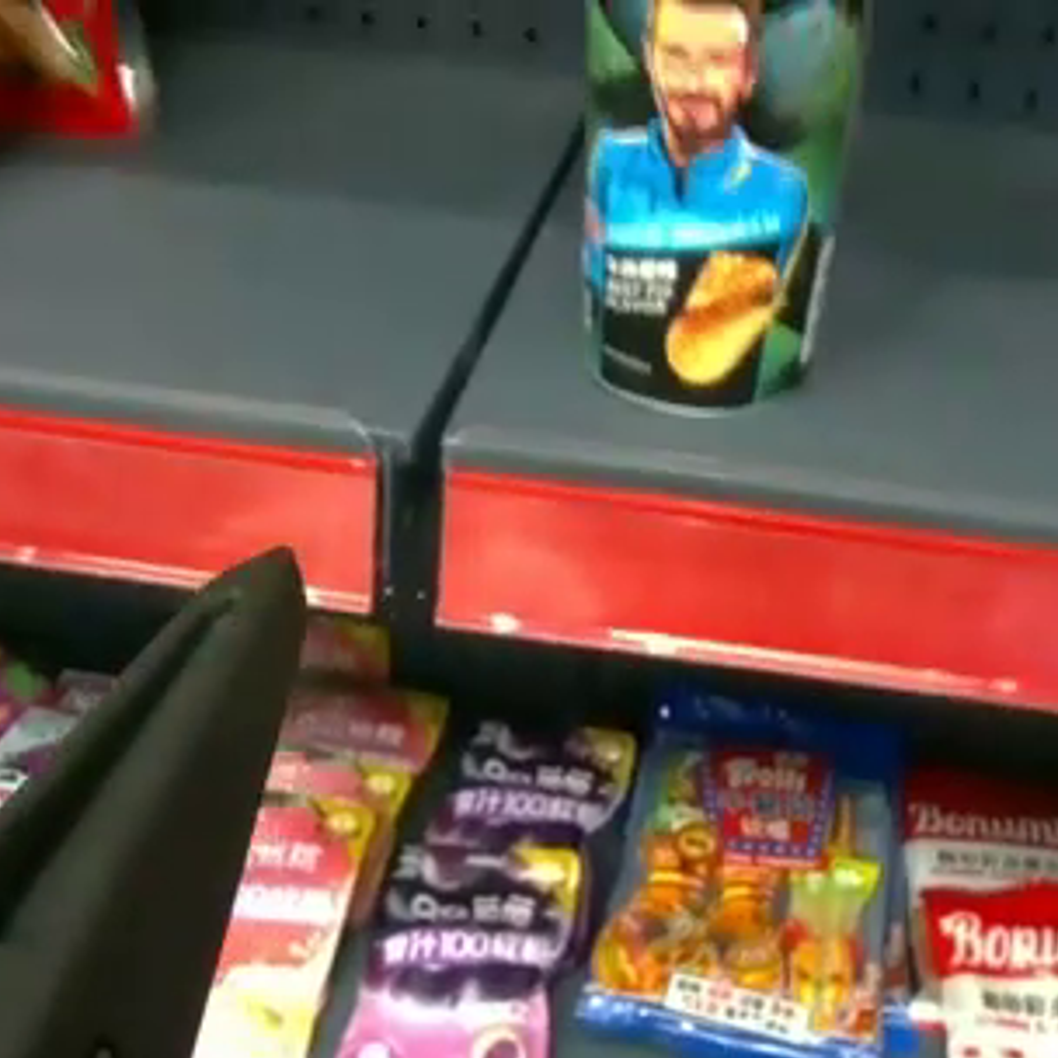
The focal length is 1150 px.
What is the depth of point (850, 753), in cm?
71.3
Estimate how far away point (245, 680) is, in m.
0.108
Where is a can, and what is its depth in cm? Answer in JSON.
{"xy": [725, 74], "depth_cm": 24.6}
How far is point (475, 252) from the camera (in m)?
0.368
